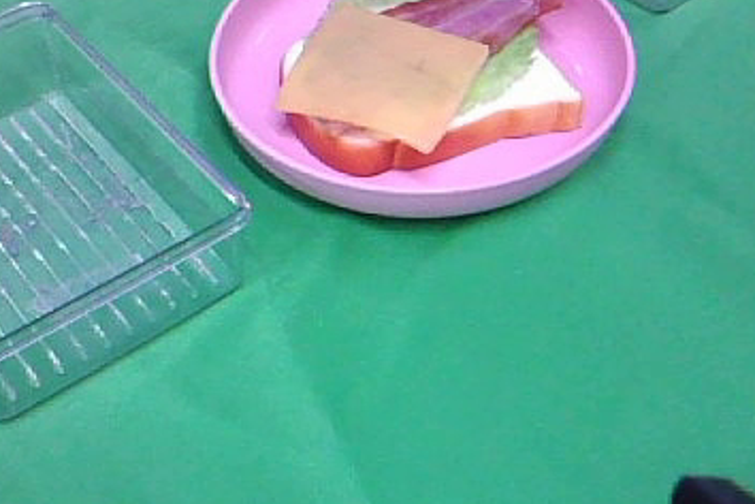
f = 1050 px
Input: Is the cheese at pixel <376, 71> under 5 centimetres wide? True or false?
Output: False
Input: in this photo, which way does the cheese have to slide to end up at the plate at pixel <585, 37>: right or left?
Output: Right
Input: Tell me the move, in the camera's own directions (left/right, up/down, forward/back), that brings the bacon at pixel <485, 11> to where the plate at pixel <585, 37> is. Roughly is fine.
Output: Right: 5 centimetres, then down: 1 centimetre, then back: 0 centimetres
